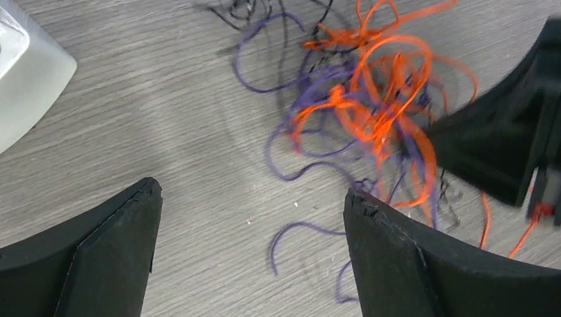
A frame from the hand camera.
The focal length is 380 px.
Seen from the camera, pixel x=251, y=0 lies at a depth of 23.9 centimetres.
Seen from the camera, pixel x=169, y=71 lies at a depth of 22.3 centimetres.
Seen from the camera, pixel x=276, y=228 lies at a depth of 25.7 centimetres.
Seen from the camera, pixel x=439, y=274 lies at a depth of 7.5 centimetres.
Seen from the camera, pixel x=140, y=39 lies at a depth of 21.6 centimetres.
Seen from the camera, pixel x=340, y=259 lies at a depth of 27.8 centimetres.
